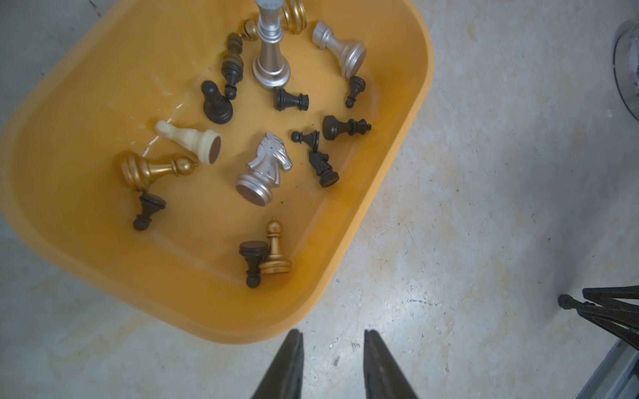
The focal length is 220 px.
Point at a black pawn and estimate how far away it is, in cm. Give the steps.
Location: (218, 108)
Edges: (204, 111), (223, 95)
Size in pixels = sqrt((223 - 204)^2 + (111 - 95)^2) = 25 px
True size: about 1.9 cm
Distance from the camera = focal length * true size / size in pixels = 220 * 1.9 / 25 = 16.7 cm
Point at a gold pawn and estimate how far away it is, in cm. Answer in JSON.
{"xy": [140, 172], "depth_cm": 14.9}
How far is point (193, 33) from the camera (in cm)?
15.3
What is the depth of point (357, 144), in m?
0.21
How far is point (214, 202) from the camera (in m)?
0.17
